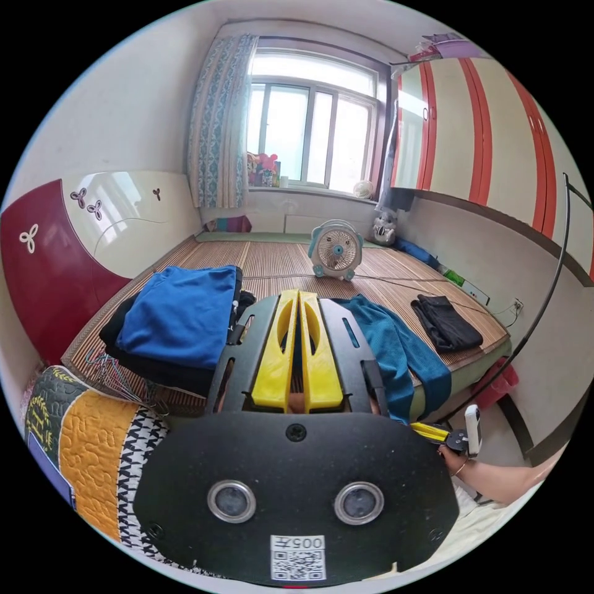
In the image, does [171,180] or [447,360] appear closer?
[447,360]

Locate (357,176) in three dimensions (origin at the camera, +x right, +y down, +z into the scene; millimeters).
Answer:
(778, -1624, 1865)

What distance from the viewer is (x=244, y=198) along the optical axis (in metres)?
1.525

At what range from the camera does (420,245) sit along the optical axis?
1.674 m

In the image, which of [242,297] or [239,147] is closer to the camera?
[242,297]

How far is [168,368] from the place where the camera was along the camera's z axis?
275 millimetres

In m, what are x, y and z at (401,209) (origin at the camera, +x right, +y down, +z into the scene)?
(1.205, -1.056, 1.658)

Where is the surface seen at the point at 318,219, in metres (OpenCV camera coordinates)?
(0.220, -0.897, 1.807)

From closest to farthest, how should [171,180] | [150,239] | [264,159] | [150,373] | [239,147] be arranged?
[150,373], [150,239], [171,180], [239,147], [264,159]

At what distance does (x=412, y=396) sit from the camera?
0.392 m

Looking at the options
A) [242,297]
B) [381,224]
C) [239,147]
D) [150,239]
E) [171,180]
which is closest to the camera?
[242,297]

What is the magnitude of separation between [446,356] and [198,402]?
0.887m

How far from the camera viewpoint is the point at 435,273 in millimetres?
1287

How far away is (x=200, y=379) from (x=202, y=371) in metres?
0.024

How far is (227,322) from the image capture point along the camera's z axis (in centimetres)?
38.6

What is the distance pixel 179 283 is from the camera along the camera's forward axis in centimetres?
41.8

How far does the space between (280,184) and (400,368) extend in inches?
75.27

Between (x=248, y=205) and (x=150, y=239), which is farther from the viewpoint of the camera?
(x=248, y=205)

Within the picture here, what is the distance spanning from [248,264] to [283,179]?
45.97 inches

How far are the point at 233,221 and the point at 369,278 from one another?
4.814ft

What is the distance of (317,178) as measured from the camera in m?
1.814

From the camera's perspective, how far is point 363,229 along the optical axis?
1.932 meters

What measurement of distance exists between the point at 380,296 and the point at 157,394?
1.033m
